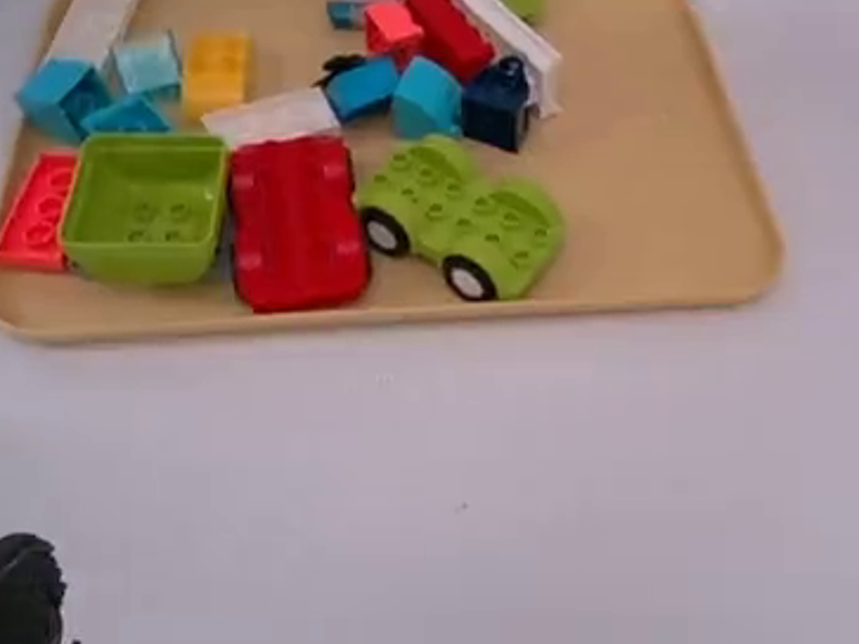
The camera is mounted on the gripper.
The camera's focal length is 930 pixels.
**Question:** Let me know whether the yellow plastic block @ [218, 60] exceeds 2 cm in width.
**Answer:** Yes

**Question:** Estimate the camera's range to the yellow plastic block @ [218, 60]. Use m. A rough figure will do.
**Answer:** 0.50

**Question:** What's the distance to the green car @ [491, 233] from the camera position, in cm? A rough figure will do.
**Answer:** 44

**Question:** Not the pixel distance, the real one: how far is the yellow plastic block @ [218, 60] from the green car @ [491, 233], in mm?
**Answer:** 186

